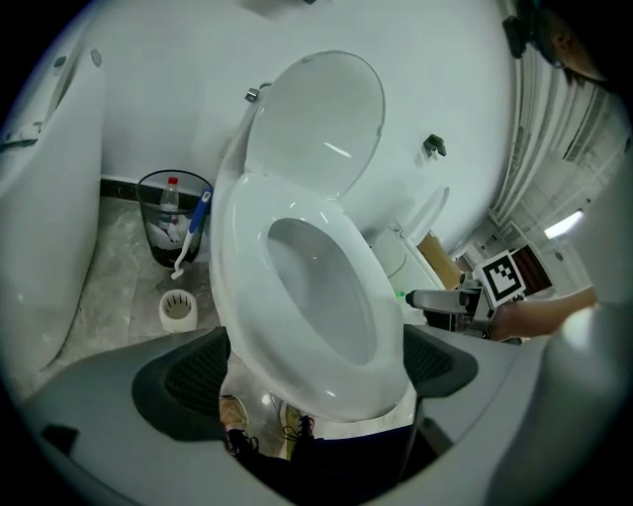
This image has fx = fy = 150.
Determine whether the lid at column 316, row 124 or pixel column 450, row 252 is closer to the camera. lid at column 316, row 124
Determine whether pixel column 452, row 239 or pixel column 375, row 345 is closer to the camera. pixel column 375, row 345
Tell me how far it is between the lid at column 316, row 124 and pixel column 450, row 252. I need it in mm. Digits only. 5256
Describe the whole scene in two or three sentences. A wide-angle view looks down on a white toilet with its lid raised, in a room with white walls and a grey tiled floor. To its left are a dark see-through bin holding a bottle with a red cap, a blue and white brush, and a white cylindrical holder on the floor. A person's shoes show at the bottom, and a device with a black and white square marker is on the right.
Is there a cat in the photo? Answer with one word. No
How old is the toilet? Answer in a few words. Can't tell from the photo.
